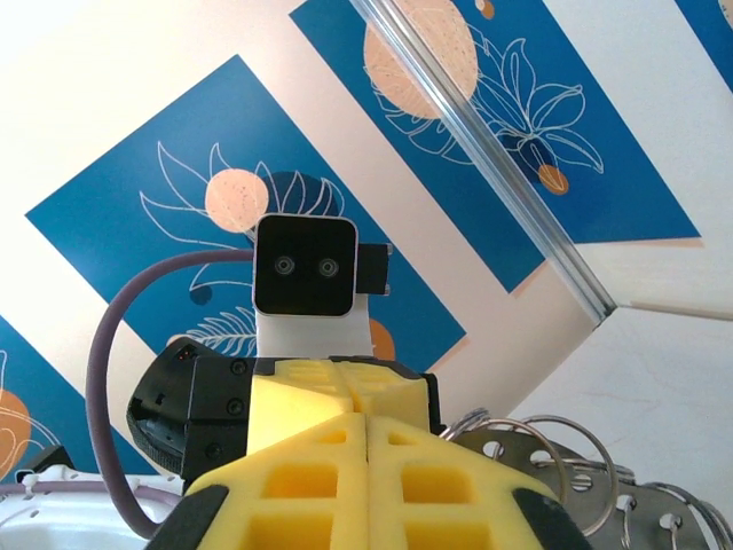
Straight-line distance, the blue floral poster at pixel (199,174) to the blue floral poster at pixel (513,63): 49.9 centimetres.
